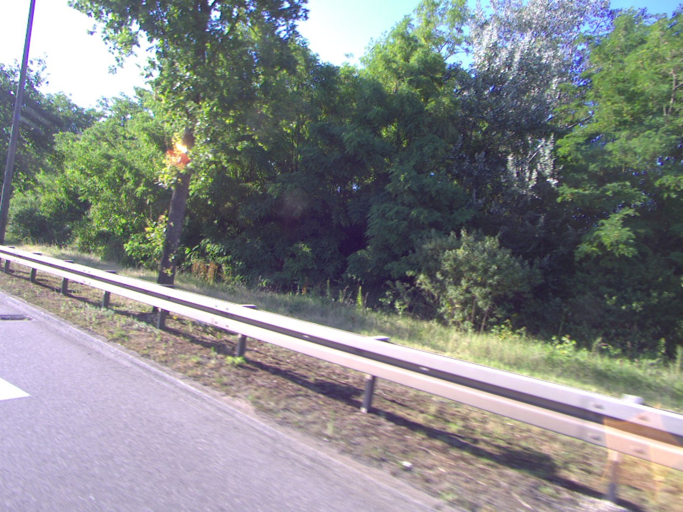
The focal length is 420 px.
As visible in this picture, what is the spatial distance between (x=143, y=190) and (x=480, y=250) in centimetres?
1147

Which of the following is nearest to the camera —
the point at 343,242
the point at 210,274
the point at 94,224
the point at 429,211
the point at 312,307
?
the point at 312,307

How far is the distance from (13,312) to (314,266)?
955 cm

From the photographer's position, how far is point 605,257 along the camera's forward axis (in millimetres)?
10924

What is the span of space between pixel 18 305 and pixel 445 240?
35.0 feet

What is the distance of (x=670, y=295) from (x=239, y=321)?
10.4 metres

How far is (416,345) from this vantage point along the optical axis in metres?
8.07

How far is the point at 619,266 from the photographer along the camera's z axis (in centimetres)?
1102

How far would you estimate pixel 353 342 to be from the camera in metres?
7.68

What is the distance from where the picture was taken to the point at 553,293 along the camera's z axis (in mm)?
13629

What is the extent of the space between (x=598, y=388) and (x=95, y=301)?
370 inches

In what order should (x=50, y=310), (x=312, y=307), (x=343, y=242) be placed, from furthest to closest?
(x=343, y=242) → (x=312, y=307) → (x=50, y=310)

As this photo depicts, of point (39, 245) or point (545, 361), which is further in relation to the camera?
point (39, 245)

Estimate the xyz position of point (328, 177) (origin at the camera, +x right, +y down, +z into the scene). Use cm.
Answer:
(-45, -255, 1436)

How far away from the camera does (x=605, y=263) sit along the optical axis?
1087 cm

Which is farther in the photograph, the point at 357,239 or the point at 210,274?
the point at 357,239

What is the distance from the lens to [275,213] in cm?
1823

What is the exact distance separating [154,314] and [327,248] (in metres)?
9.34

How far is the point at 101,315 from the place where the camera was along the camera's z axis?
7.22m

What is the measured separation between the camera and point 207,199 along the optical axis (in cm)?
1541

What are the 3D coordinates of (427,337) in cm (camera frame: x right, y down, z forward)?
(187, 170, 905)

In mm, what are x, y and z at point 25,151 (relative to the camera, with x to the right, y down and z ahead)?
(-11649, -3716, 15714)

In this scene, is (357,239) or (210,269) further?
(357,239)
